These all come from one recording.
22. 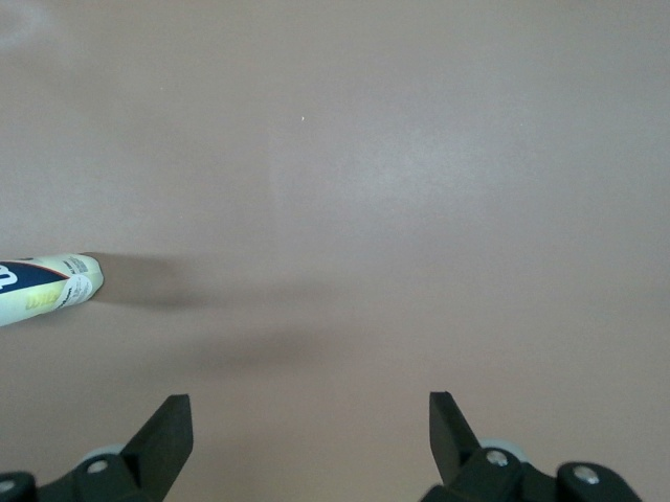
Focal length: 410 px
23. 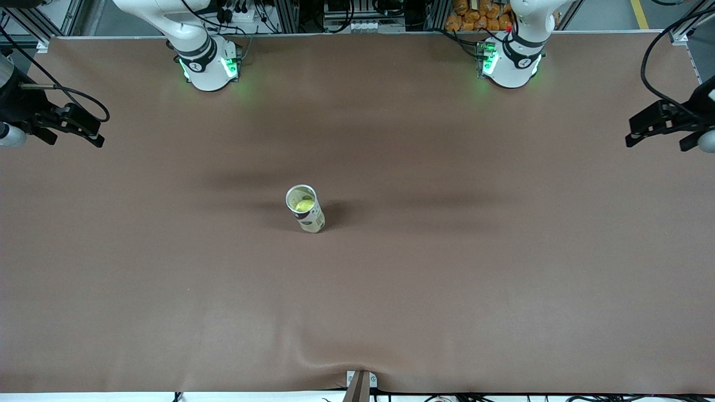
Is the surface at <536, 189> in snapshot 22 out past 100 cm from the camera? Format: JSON {"answer": false}
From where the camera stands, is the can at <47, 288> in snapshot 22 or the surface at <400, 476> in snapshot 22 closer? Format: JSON {"answer": "can at <47, 288> in snapshot 22"}
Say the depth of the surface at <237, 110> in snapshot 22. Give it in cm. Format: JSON {"answer_cm": 58.5}
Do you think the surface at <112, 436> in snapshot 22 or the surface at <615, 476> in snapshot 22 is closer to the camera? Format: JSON {"answer": "surface at <615, 476> in snapshot 22"}
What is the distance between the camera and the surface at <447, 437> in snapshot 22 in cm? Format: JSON {"answer_cm": 12.3}
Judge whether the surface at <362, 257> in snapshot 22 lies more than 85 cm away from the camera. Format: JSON {"answer": false}
